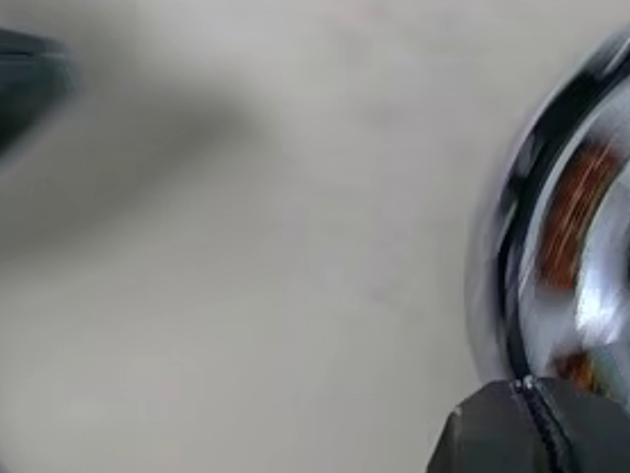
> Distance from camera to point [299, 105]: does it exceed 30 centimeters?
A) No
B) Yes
A
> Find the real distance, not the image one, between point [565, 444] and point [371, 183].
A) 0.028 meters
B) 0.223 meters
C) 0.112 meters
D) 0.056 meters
C
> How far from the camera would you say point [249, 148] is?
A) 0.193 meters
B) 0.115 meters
A
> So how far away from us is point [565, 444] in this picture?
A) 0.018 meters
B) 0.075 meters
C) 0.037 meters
B
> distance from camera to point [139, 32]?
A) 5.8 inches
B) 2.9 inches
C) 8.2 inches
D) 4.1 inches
C
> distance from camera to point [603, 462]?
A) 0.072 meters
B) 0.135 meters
A
